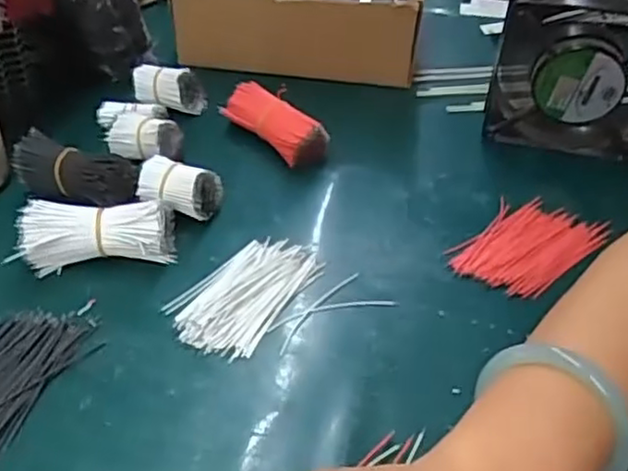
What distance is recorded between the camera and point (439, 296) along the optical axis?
41.8 centimetres

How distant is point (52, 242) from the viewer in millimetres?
401

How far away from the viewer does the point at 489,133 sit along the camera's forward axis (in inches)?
21.11

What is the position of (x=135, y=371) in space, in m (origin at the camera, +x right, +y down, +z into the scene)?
(-0.098, 0.074, 0.367)

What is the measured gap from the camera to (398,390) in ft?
1.22

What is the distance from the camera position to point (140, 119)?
1.611 ft

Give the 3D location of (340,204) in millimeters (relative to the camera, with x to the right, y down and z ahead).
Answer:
(18, -23, 476)

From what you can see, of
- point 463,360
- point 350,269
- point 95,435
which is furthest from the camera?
point 350,269

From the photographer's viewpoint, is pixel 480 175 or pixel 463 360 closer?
pixel 463 360

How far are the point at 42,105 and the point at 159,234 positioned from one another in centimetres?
23.1

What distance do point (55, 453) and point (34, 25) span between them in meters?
0.34

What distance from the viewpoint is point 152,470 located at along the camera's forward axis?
0.33 m

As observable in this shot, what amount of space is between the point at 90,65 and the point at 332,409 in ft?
1.19

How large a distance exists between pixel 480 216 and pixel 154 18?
40.2cm

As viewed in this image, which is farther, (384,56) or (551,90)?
(384,56)

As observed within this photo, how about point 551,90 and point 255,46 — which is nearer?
point 551,90

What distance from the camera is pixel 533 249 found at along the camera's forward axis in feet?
1.47

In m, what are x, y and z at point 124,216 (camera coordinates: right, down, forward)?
(-0.118, -0.012, 0.411)

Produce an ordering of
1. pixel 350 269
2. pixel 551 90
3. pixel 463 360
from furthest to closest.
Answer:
1. pixel 551 90
2. pixel 350 269
3. pixel 463 360

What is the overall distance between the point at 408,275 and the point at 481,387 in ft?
0.42

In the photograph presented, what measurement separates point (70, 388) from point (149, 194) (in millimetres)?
142

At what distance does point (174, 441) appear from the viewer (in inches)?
13.34

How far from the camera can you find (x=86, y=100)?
1.880 ft
